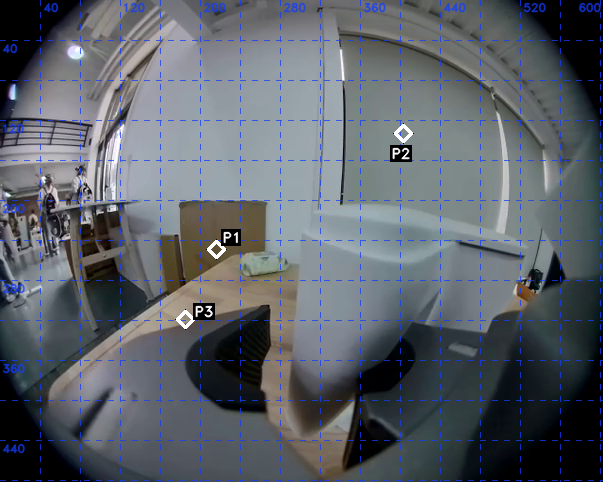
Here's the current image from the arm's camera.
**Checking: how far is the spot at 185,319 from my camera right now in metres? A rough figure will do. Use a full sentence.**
From the viewpoint of this photo, the spot at 185,319 is 0.24 m away.

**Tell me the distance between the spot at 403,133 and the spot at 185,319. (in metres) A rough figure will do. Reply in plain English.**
Straight-line distance, the spot at 403,133 to the spot at 185,319: 1.31 m.

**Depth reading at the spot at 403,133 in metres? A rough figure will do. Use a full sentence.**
From the lens, the spot at 403,133 is about 0.66 m away.

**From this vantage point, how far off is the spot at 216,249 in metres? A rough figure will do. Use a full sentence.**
The camera sees the spot at 216,249 at a depth of 0.77 m.

